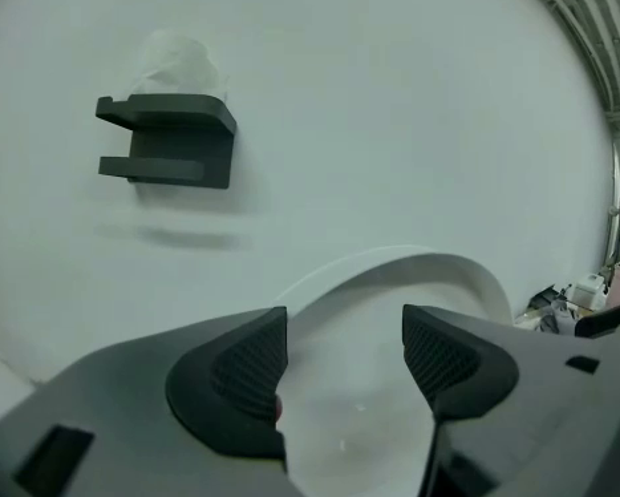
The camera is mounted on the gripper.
Could you estimate how far the spot at pixel [270, 190] is from the camera? Tell me briefly.

Maybe 0.289 meters.

Could you estimate how far the spot at pixel [313, 199] is from the camera? Tell me briefly.

Maybe 0.301 meters.

Could you estimate how far the spot at pixel [182, 274] is from the camera? Tell me briefly.

Maybe 0.308 meters.

